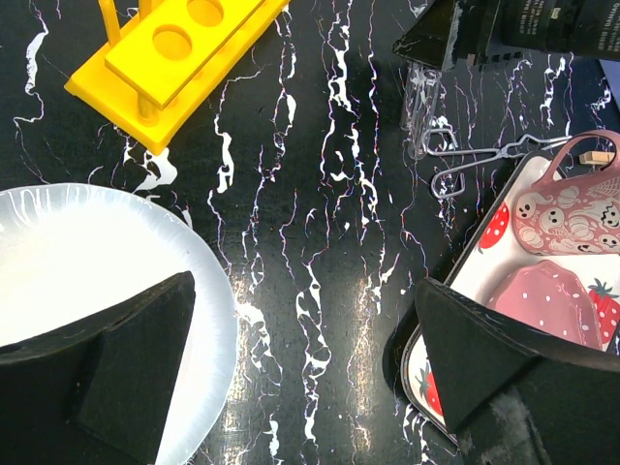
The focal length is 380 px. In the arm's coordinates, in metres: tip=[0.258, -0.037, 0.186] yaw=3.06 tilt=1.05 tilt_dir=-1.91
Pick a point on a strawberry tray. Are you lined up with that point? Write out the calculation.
Strawberry tray: pixel (494, 254)
Spot straight below the gripper: (231, 283)
Gap right in the picture ≈ 0.311 m
Gap up in the picture ≈ 0.037 m
Picture right, in the arm's axes = (cos(yaw), sin(yaw)) = (cos(3.06), sin(3.06)) = (-0.997, 0.082)
Picture up, in the arm's axes = (-sin(yaw), cos(yaw)) = (-0.082, -0.997)
Move = gap right × picture right + gap up × picture up = 0.311 × (-0.997, 0.082) + 0.037 × (-0.082, -0.997) = (-0.313, -0.011) m
Target = tip + move = (0.258, -0.037) + (-0.313, -0.011) = (-0.055, -0.048) m
Length of the move = √((-0.313)² + (-0.011)²) = 0.313 m
Lined up (within 0.02 m)? 0.313 ≥ 0.02, so no
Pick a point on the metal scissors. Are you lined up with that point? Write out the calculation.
Metal scissors: pixel (444, 173)
Spot straight below the gripper: (231, 283)
Gap right in the picture ≈ 0.237 m
Gap up in the picture ≈ 0.124 m
Picture right, in the arm's axes = (cos(yaw), sin(yaw)) = (cos(3.06), sin(3.06)) = (-0.997, 0.082)
Picture up, in the arm's axes = (-sin(yaw), cos(yaw)) = (-0.082, -0.997)
Move = gap right × picture right + gap up × picture up = 0.237 × (-0.997, 0.082) + 0.124 × (-0.082, -0.997) = (-0.246, -0.104) m
Target = tip + move = (0.258, -0.037) + (-0.246, -0.104) = (0.012, -0.141) m
Length of the move = √((-0.246)² + (-0.104)²) = 0.267 m
Lined up (within 0.02 m)? 0.267 ≥ 0.02, so no
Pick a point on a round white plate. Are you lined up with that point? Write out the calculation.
Round white plate: pixel (82, 247)
Spot straight below the gripper: (231, 283)
Gap right in the picture ≈ -0.098 m
Gap up in the picture ≈ 0.022 m
Picture right, in the arm's axes = (cos(yaw), sin(yaw)) = (cos(3.06), sin(3.06)) = (-0.997, 0.082)
Picture up, in the arm's axes = (-sin(yaw), cos(yaw)) = (-0.082, -0.997)
Move = gap right × picture right + gap up × picture up = -0.098 × (-0.997, 0.082) + 0.022 × (-0.082, -0.997) = (0.096, -0.030) m
Target = tip + move = (0.258, -0.037) + (0.096, -0.030) = (0.354, -0.067) m
Length of the move = √(0.096² + (-0.030)²) = 0.101 m
Lined up (within 0.02 m)? 0.101 ≥ 0.02, so no
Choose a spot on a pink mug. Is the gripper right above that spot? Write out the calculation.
Pink mug: pixel (567, 217)
Spot straight below the gripper: (231, 283)
Gap right in the picture ≈ 0.335 m
Gap up in the picture ≈ 0.073 m
Picture right, in the arm's axes = (cos(yaw), sin(yaw)) = (cos(3.06), sin(3.06)) = (-0.997, 0.082)
Picture up, in the arm's axes = (-sin(yaw), cos(yaw)) = (-0.082, -0.997)
Move = gap right × picture right + gap up × picture up = 0.335 × (-0.997, 0.082) + 0.073 × (-0.082, -0.997) = (-0.340, -0.045) m
Target = tip + move = (0.258, -0.037) + (-0.340, -0.045) = (-0.082, -0.082) m
Length of the move = √((-0.340)² + (-0.045)²) = 0.343 m
Lined up (within 0.02 m)? 0.343 ≥ 0.02, so no
